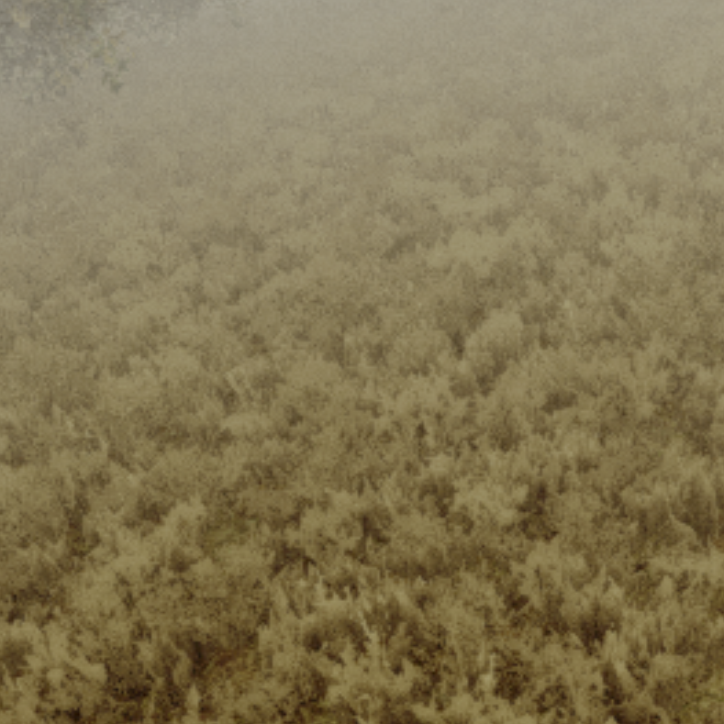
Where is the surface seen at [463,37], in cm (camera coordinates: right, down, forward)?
(203, -641, 1907)

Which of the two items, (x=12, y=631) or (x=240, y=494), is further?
(x=240, y=494)

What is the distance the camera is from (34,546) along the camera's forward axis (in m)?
5.57

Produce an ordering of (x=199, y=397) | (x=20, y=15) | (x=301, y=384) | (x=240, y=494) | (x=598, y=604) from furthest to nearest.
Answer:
(x=20, y=15) > (x=199, y=397) > (x=301, y=384) > (x=240, y=494) > (x=598, y=604)

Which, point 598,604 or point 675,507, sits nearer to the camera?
point 598,604

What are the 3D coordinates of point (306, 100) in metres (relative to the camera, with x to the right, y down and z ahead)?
(-0.93, -4.18, 15.27)

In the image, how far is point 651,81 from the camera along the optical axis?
40.1 ft

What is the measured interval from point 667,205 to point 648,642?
5.24m

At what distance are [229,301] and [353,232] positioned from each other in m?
1.42

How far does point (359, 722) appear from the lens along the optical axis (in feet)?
12.5

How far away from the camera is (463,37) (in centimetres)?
1907

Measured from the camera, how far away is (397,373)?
646cm

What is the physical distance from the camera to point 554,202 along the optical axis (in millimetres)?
9492

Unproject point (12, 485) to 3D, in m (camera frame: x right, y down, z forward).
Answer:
(-2.60, 0.94, 6.39)

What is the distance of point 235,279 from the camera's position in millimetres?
9357

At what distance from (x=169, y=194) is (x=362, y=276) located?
213 inches

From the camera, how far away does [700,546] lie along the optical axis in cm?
479

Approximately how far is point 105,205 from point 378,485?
28.3ft

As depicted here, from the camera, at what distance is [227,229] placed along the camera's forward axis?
34.6 ft

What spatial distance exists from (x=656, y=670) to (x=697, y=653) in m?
0.25

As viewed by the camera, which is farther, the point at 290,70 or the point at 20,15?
the point at 290,70

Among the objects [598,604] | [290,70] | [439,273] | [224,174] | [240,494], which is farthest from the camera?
[290,70]

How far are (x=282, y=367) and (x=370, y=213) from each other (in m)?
3.44
